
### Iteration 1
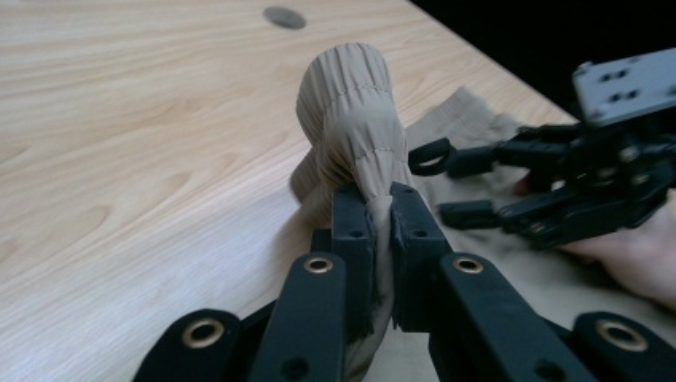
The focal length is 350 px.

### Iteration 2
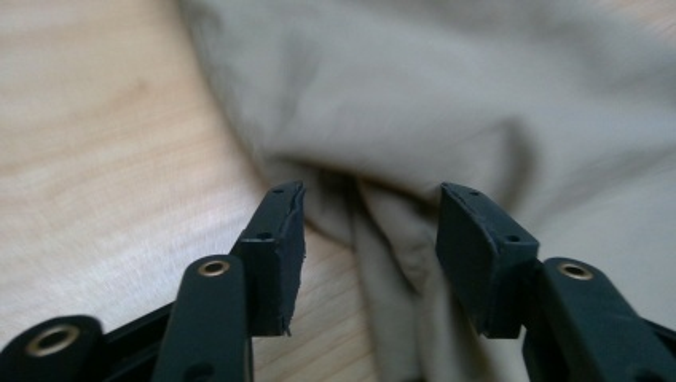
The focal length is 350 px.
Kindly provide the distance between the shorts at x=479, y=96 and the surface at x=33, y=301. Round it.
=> Around 20 cm.
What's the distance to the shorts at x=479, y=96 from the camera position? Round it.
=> Around 18 cm.
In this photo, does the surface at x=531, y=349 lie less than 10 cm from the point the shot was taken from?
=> Yep.
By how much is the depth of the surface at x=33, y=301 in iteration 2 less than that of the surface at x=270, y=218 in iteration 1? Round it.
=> 12 cm.
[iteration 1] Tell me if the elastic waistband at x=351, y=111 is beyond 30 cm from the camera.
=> Nope.
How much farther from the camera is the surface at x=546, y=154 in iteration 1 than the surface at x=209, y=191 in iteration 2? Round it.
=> 11 cm.
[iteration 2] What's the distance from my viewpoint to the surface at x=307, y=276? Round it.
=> Around 13 cm.
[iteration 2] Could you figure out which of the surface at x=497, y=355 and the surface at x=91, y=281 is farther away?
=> The surface at x=91, y=281.
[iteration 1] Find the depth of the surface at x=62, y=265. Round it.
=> Around 17 cm.
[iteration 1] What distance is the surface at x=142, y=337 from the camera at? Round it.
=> Around 17 cm.
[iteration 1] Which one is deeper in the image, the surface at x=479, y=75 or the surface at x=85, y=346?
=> The surface at x=479, y=75.
